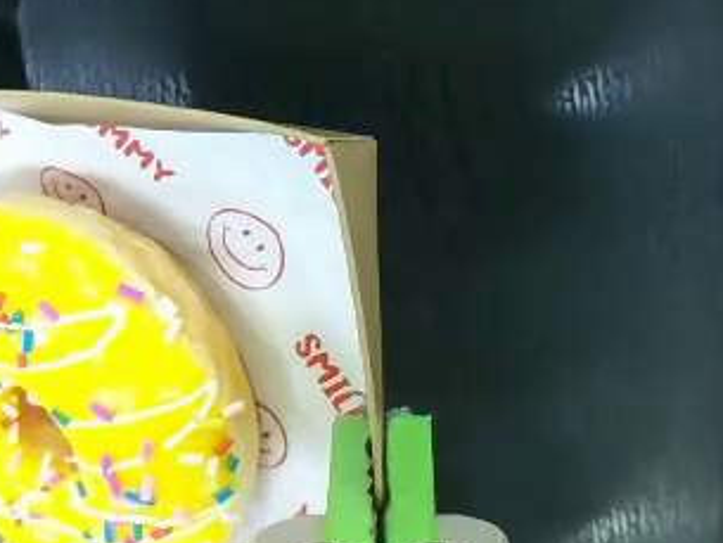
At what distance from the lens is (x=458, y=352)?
0.296 m

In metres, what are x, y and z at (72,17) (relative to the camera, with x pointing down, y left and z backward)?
(-0.085, 0.098, -0.272)

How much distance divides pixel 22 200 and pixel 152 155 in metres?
0.027

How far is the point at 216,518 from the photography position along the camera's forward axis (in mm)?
156

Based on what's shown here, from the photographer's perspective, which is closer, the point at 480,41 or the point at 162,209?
the point at 162,209

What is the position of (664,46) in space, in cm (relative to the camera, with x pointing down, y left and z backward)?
(-6.9, -9.4, -24.9)

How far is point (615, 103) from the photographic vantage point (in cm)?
25.8

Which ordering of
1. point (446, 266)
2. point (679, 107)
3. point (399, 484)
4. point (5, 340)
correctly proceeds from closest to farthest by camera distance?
point (399, 484), point (5, 340), point (679, 107), point (446, 266)

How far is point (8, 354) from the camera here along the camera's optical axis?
15.4cm

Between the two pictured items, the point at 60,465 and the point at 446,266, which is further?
the point at 446,266

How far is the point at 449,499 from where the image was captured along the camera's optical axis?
32.1 centimetres

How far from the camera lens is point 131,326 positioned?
0.465 feet

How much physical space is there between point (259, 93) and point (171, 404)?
14.9 centimetres

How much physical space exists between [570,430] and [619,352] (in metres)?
0.036

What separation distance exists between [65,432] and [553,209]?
6.87 inches

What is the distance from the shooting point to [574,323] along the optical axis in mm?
287

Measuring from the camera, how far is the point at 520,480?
313 mm

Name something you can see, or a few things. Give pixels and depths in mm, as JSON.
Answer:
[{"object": "paper-lined cardboard box", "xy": [304, 243], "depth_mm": 140}, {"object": "yellow donut", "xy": [81, 385], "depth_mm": 150}]
